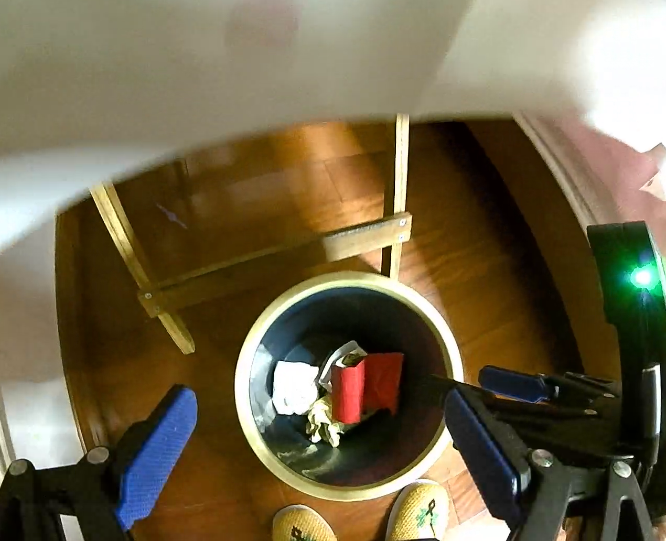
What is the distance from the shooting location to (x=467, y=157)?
2.518 feet

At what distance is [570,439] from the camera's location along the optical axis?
77mm

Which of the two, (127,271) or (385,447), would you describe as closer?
(385,447)

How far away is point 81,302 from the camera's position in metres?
0.512

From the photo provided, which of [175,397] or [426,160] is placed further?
[426,160]

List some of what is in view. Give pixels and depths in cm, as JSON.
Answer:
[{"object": "crumpled yellow wrapper", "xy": [323, 423], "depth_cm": 45.3}, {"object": "round bin", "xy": [349, 488], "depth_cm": 26.8}, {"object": "red envelope", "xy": [367, 385], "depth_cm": 45.1}, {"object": "white crumpled tissue", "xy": [294, 386], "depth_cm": 47.0}]

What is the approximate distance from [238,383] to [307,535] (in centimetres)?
34.0

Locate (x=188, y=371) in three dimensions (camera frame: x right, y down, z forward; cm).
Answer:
(-25.4, 17.5, 50.8)

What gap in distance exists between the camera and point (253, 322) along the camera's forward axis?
0.555m

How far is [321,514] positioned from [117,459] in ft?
1.788

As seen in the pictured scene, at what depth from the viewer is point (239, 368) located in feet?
0.958

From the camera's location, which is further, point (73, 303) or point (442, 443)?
point (73, 303)

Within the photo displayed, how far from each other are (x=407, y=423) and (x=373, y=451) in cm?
6.2

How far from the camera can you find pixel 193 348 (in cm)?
51.2

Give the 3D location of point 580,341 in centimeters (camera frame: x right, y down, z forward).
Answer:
(49.4, 12.6, 49.0)

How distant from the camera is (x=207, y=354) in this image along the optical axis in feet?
1.718

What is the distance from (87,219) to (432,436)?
0.783m

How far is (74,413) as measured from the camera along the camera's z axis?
1.244ft
